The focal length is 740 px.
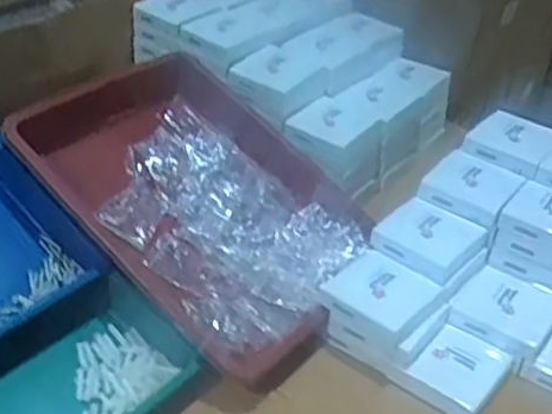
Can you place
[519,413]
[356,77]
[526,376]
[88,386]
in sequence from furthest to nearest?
1. [356,77]
2. [519,413]
3. [526,376]
4. [88,386]

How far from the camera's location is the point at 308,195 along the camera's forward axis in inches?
31.91

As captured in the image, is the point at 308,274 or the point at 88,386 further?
the point at 308,274

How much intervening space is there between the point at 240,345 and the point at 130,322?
10.4 centimetres

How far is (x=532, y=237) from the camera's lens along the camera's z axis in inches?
28.25

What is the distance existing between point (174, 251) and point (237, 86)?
230mm

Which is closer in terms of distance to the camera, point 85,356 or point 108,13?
point 85,356

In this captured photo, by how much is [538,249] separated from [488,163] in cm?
10.5

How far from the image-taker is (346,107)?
86.2cm

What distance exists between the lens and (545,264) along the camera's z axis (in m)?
0.720

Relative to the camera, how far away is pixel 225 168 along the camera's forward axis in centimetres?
80.0

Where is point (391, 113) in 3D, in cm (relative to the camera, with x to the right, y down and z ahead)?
(13.7, -11.1, 87.5)

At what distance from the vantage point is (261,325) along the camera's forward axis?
27.65 inches

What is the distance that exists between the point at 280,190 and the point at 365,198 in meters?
0.163

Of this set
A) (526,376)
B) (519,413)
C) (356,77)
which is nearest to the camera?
(526,376)

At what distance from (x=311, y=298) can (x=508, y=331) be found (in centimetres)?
19.0

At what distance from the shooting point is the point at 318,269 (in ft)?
2.435

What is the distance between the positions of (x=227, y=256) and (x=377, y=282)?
0.151 meters

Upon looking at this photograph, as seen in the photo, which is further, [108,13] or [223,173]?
[108,13]

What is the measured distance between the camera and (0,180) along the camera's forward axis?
0.713 metres

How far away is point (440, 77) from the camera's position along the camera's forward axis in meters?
0.906

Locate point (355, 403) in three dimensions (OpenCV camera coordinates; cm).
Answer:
(7.2, 18.0, 67.6)

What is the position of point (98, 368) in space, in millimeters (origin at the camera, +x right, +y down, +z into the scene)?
(-156, 142, 644)
